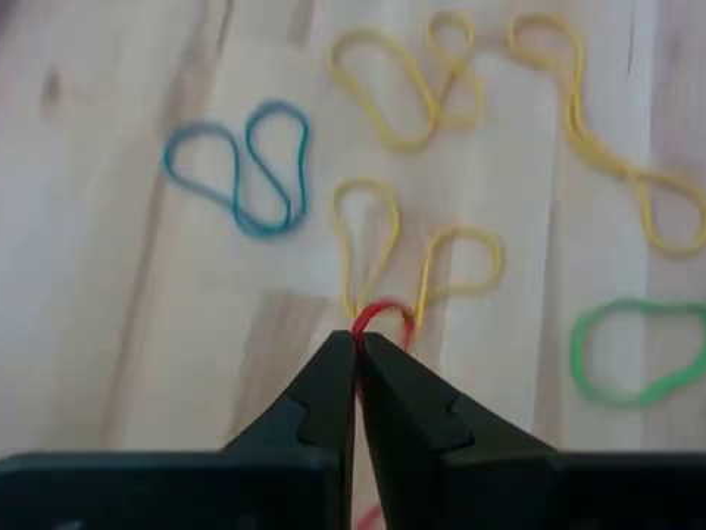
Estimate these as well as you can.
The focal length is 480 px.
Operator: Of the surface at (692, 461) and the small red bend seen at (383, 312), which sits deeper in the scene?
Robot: The small red bend seen at (383, 312).
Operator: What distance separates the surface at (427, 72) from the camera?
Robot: 24.7 cm.
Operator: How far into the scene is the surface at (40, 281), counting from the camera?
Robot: 21.3 cm.
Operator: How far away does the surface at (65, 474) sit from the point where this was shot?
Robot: 3.3 cm.
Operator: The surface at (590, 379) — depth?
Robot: 21.8 cm.
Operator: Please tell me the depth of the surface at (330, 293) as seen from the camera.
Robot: 22.0 cm.
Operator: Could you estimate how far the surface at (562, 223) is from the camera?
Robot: 23.3 cm.
